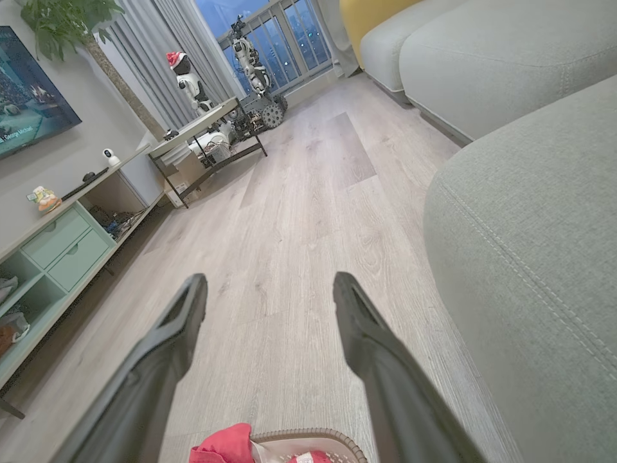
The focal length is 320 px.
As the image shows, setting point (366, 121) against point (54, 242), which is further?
point (366, 121)

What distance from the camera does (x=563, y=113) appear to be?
1.305 ft

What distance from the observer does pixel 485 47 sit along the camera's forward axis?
793 mm

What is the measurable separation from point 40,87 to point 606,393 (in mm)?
2758

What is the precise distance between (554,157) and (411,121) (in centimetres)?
132.1

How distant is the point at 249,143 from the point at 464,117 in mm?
2391

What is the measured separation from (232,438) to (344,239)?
0.688 metres

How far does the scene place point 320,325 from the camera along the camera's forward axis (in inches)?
31.53

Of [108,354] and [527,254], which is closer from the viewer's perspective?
[527,254]

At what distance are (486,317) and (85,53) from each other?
3.373 meters

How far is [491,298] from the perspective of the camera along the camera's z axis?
29.8 cm

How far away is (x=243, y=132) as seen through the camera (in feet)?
10.724

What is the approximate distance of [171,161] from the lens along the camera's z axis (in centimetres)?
218.0

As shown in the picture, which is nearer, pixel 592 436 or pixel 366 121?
pixel 592 436

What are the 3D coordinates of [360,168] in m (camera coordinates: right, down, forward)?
(0.218, -0.268, 1.422)

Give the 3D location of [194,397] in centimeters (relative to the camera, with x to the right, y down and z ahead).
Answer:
(-29.3, 42.9, 78.6)

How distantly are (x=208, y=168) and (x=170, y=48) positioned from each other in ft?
5.244

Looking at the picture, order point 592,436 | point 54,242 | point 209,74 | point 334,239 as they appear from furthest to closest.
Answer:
point 209,74 > point 54,242 > point 334,239 > point 592,436

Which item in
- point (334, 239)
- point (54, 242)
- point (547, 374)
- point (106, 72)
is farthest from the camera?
point (106, 72)

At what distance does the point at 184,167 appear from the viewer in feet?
7.387

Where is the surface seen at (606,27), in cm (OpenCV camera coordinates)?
(48.8, -33.6, 56.2)

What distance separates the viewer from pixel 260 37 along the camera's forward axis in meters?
3.391

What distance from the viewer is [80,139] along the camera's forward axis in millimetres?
2124
